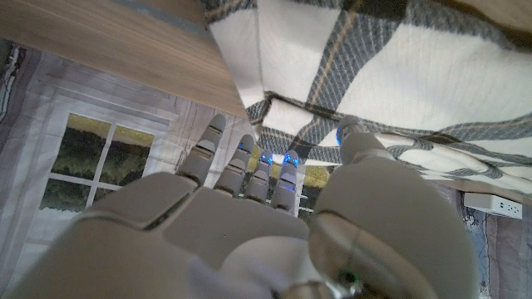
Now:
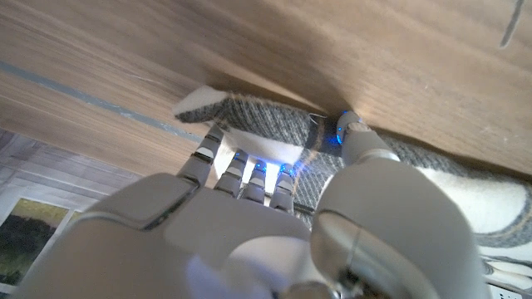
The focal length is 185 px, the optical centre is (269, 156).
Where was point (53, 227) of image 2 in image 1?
[103, 138]
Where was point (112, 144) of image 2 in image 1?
[134, 54]
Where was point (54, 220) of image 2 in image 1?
[102, 132]
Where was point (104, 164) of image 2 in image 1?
[129, 81]
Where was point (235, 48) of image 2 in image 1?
out of view
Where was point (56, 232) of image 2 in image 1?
[107, 142]
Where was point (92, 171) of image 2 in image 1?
[120, 89]
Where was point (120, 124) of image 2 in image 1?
[139, 25]
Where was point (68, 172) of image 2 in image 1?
[100, 89]
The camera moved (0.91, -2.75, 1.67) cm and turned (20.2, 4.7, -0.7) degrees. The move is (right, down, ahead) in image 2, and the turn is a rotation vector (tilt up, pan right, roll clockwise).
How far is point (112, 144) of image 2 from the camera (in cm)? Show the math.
Match in image 1: (134, 54)
Lens distortion: small, but non-square pixels can throw off triangulation
Depth: about 29.3 cm
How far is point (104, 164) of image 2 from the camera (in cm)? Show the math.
Match in image 1: (129, 81)
Lens distortion: small, but non-square pixels can throw off triangulation
Depth: about 40.4 cm
